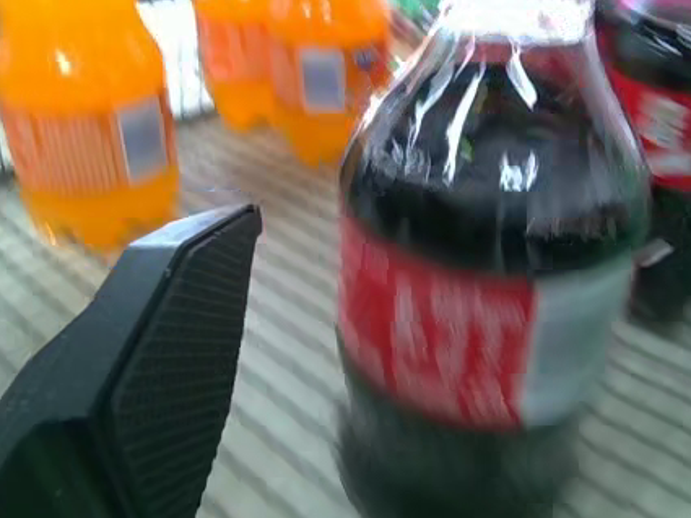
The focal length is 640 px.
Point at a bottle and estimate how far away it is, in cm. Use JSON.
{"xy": [493, 176], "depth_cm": 11.6}
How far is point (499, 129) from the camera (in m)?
0.119
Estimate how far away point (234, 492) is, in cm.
17.7
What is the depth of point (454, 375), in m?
0.128
